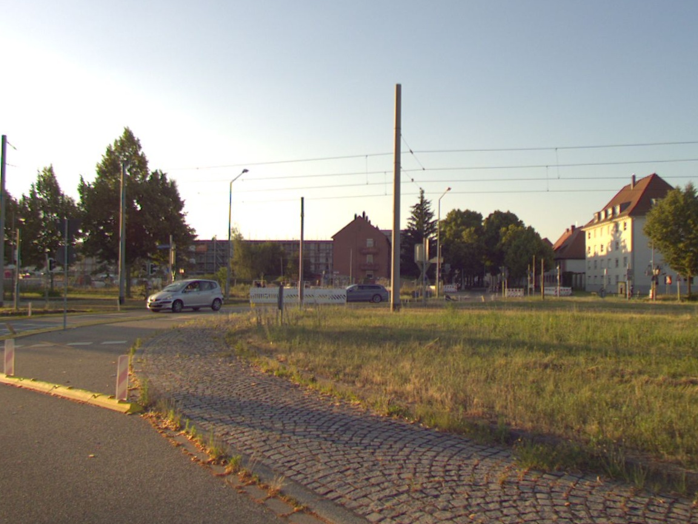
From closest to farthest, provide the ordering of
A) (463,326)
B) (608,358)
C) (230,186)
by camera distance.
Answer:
(608,358) < (463,326) < (230,186)

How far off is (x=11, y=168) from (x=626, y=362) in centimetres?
3126

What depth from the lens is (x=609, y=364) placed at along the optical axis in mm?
7773

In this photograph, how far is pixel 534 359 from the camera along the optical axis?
7927mm

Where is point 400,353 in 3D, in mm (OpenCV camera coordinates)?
(783, 1369, 9364)

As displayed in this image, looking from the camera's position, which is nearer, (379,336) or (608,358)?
(608,358)

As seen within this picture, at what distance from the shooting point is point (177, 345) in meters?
12.0

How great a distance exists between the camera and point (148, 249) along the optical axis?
174ft

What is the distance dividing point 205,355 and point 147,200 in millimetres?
45311

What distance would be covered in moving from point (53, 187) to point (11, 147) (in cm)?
3114

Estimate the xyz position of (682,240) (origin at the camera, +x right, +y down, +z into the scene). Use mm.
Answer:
(35791, -2249, 66155)

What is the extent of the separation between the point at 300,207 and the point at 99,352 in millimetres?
10393

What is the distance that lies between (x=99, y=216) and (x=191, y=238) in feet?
28.5

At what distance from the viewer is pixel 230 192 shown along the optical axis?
4936 centimetres

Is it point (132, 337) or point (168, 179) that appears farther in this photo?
point (168, 179)

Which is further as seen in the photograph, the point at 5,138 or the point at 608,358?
the point at 5,138

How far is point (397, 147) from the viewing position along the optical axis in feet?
76.0

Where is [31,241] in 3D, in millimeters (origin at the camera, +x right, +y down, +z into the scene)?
(-30874, -1916, 57829)

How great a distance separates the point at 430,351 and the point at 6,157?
2850 cm

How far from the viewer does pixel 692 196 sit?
218 ft

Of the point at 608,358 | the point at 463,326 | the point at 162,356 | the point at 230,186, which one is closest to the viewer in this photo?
the point at 608,358

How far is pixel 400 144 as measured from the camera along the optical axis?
76.5 feet

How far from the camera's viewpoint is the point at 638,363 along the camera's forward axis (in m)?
7.68
